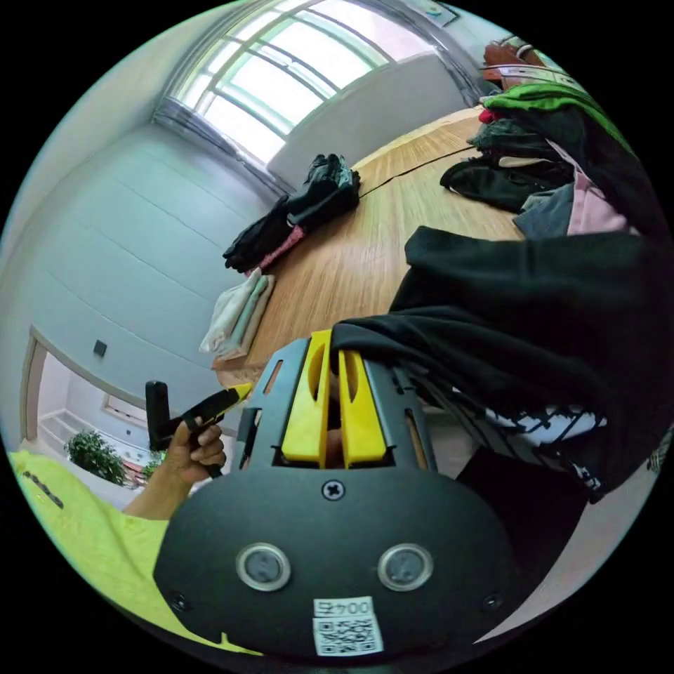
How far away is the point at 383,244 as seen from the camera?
0.50 meters

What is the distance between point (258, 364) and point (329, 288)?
0.37 meters

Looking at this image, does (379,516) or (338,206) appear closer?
(379,516)

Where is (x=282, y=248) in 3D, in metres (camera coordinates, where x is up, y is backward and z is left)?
(0.555, -1.042, 0.331)

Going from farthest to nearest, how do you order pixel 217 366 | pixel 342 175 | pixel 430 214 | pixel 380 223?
1. pixel 217 366
2. pixel 342 175
3. pixel 380 223
4. pixel 430 214

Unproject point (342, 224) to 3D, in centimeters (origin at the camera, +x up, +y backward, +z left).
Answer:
(51.3, -75.5, -1.1)

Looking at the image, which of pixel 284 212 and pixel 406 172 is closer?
pixel 406 172

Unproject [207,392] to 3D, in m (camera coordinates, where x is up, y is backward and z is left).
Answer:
(-0.448, -1.583, 1.240)

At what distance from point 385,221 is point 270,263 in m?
0.87

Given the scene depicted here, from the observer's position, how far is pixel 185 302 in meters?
1.48

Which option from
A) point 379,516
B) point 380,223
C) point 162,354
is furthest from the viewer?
point 162,354

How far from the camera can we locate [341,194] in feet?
2.39

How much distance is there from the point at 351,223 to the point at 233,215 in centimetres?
203.5

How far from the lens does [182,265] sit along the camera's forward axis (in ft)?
4.72

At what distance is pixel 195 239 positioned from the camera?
1.53m

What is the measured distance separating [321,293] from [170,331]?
162.8 cm

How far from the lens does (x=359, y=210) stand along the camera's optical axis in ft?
2.37

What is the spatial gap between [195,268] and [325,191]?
61.97 inches

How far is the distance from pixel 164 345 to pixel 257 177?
2332mm

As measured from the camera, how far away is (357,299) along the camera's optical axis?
0.47 m

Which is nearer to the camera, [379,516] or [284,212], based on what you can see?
[379,516]

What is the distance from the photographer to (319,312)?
548 mm

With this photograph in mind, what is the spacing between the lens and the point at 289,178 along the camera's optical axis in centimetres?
202.9
